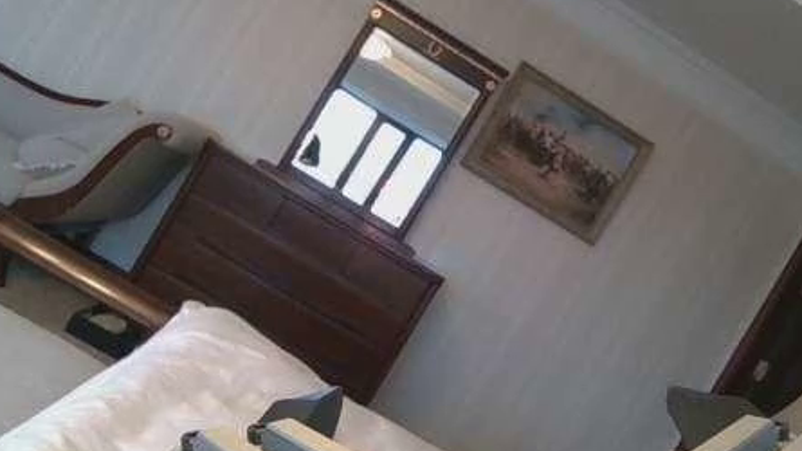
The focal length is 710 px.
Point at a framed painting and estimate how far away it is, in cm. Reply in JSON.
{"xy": [559, 150], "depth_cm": 354.3}
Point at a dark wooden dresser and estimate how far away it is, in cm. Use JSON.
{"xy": [287, 271], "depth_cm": 299.0}
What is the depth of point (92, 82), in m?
3.29
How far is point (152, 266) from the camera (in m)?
2.94
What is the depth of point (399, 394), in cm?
352.2
